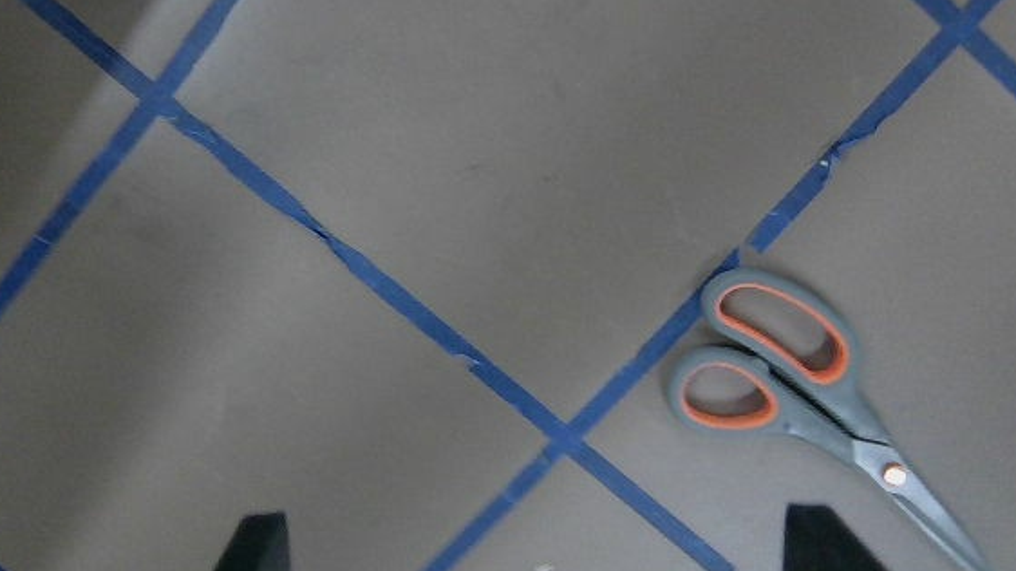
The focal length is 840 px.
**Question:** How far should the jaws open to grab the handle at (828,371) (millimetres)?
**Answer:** About 34 mm.

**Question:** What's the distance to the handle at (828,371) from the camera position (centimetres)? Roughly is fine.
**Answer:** About 37 cm.

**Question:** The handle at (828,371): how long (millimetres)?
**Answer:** About 77 mm.

